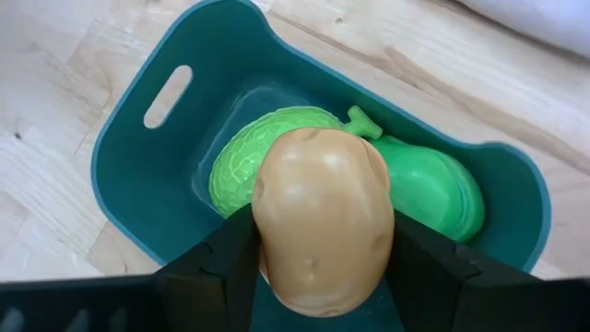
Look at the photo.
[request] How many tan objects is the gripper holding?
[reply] Just one
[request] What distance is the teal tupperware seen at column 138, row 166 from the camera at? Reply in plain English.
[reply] The depth is 13.4 cm.
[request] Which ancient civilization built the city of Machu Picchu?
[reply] The Inca
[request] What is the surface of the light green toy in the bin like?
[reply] It is covered in a raised, wrinkled, net-like pattern.
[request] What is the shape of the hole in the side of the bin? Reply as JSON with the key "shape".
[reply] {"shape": "elongated oval slot"}
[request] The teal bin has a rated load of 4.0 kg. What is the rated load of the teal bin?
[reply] The teal bin has a rated load of 4.0 kg.
